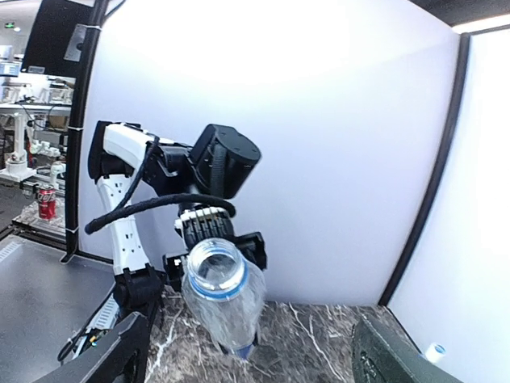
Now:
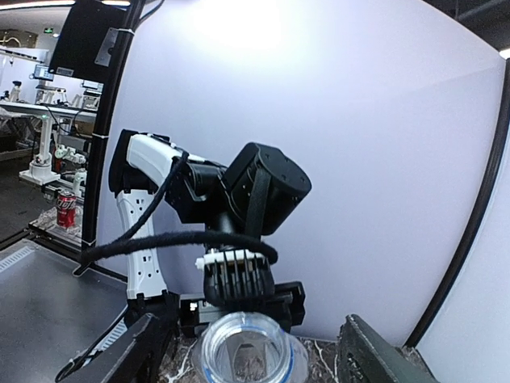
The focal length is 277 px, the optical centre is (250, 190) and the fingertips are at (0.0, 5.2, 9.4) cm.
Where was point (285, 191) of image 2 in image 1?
[239, 161]
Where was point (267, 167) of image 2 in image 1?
[223, 143]
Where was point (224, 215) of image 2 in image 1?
[193, 186]
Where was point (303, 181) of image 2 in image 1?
[254, 152]
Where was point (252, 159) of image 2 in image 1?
[211, 137]
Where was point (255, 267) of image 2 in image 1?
[218, 217]
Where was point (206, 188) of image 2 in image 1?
[177, 165]
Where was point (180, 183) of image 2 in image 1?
[154, 163]
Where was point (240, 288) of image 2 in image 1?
[209, 232]
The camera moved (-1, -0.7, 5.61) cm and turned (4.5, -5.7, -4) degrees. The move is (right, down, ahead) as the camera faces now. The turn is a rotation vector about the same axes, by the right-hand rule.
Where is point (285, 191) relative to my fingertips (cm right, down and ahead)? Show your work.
Same point in image 1: (239, 161)
Lens distortion: small
With the camera's turn undone = (239, 161) rotated by (-4.5, 5.7, 4) degrees = (268, 183)
Parallax in x = 268 - 285 = -17 px
Pixels from centre = 268 - 250 = 18 px
Depth = (focal length * move right - pixels from centre * move ahead) / parallax = (277 * (-1) - 18 * 5.61) / (-17) = (-277 - 100.98) / (-17) = -377.98 / (-17) = 22.2 cm
Right of the camera = (x - centre x) * depth / focal length = (285 - 250) * 22.2 / 277 = 2.8 cm
Down from the camera = (y - centre y) * depth / focal length = (191 - 190) * 22.2 / 277 = 0.1 cm
Offset = (right, down, depth) - fingertips = (2.8, 0.1, 22.2) - (0.0, 5.2, 9.4) = (2.8, -5.1, 12.8) cm
If I closed now, would that point be between the fingertips? no
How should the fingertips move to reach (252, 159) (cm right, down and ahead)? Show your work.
Same point in image 1: (211, 137)
Lens distortion: small
With the camera's turn undone = (211, 137) rotated by (-4.5, 5.7, 4) degrees = (242, 158)
Parallax in x = 242 - 252 = -10 px
Pixels from centre = 242 - 250 = -8 px
Depth = (focal length * move right - pixels from centre * move ahead) / parallax = (277 * (-1) - (-8) * 5.61) / (-10) = (-277 - (-44.88)) / (-10) = -232.12 / (-10) = 23.2 cm
Right of the camera = (x - centre x) * depth / focal length = (252 - 250) * 23.2 / 277 = 0.2 cm
Down from the camera = (y - centre y) * depth / focal length = (159 - 190) * 23.2 / 277 = -2.6 cm
Offset = (right, down, depth) - fingertips = (0.2, -2.6, 23.2) - (0.0, 5.2, 9.4) = (0.2, -7.8, 13.8) cm
If I closed now, would that point be between the fingertips? no
